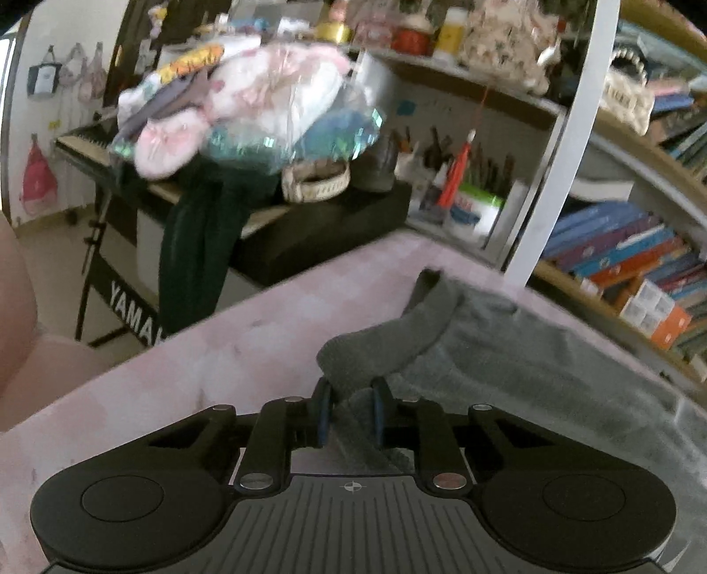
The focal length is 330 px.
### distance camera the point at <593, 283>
Around 0.473 meters

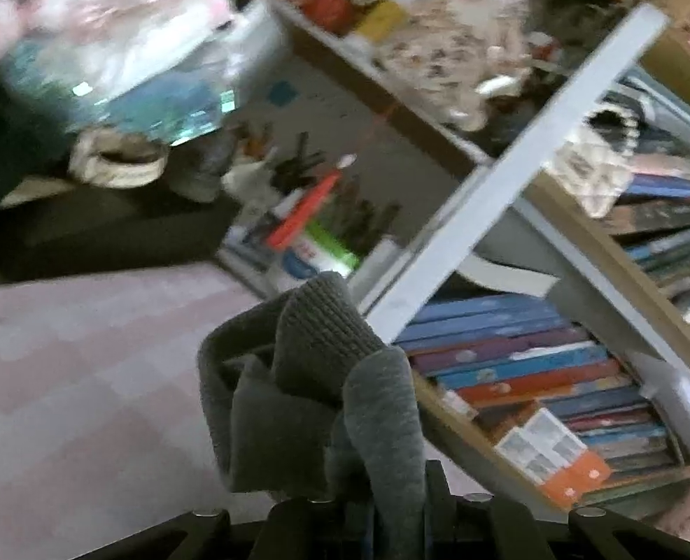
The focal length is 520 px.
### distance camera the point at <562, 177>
Around 0.571 meters

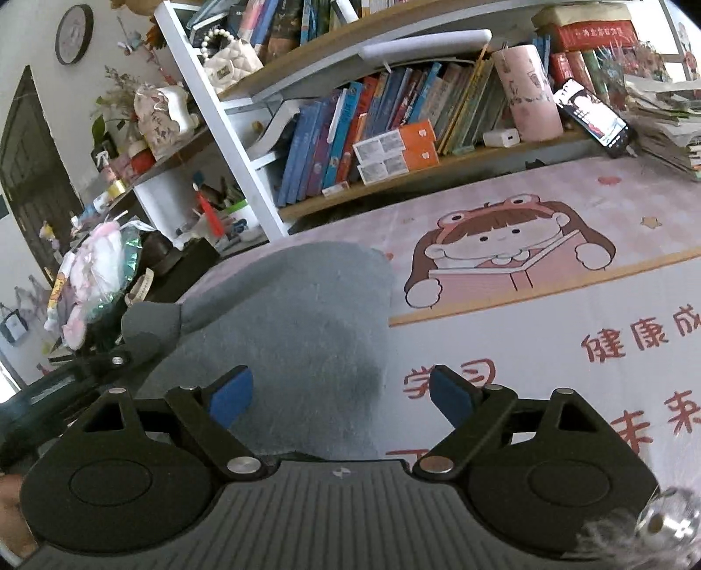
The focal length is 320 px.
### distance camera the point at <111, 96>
Around 0.662 meters

